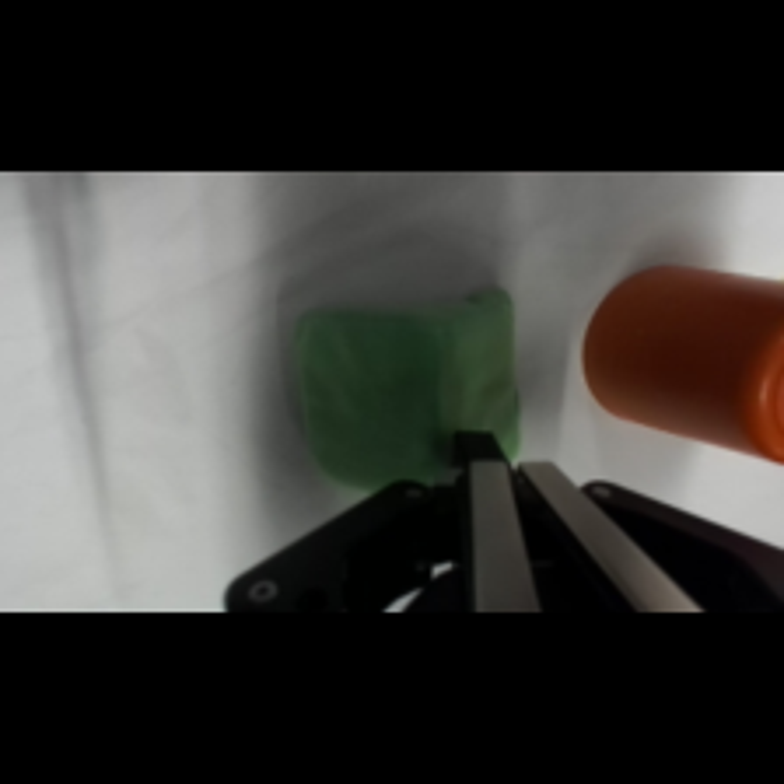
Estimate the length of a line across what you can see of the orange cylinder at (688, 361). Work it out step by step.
Real size ~ 6.9 cm
Opposite edges: (677, 432), (704, 270)
Size in pixels = sqrt((704 - 677)**2 + (432 - 270)**2) = 164 px
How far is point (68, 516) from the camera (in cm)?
19.9
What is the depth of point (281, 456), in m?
0.205
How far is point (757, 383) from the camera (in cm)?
13.5
